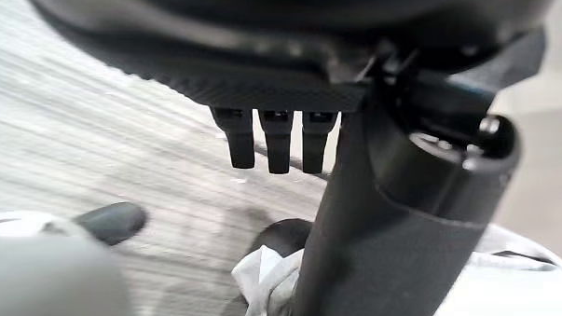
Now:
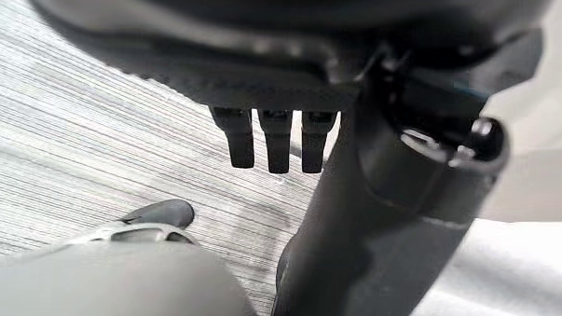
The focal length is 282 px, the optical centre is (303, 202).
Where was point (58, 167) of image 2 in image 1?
out of view
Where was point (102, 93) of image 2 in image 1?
[37, 91]
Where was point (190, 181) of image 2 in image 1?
[141, 182]
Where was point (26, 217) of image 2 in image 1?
out of view
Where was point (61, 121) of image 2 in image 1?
out of view
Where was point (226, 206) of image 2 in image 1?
[183, 207]
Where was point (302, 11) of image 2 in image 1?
on the gripper
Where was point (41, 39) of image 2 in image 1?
out of view
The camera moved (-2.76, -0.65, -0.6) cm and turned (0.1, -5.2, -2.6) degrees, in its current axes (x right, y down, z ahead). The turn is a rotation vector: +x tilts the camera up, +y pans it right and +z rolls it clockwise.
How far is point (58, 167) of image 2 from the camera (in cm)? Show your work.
Same point in image 1: out of view, so can't triangulate
Depth ≈ 47.8 cm
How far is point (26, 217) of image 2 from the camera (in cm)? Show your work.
Same point in image 1: out of view, so can't triangulate
Depth ≈ 46.5 cm
